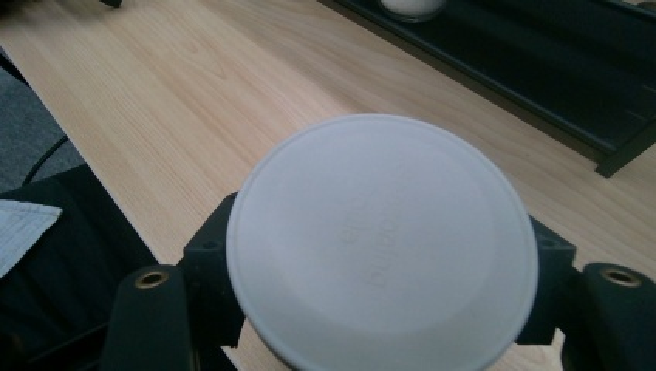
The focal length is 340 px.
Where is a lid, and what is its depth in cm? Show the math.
Pixel: (382, 245)
Opposite edges: (226, 242), (536, 242)
Size in the image = 536 - 226 = 310 px
Physical size ≈ 6.5 cm
Depth = focal length * physical size / size in the image = 340 * 6.5 / 310 = 7.1 cm
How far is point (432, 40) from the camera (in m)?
0.29
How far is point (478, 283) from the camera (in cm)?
6.6
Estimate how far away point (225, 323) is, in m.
0.07
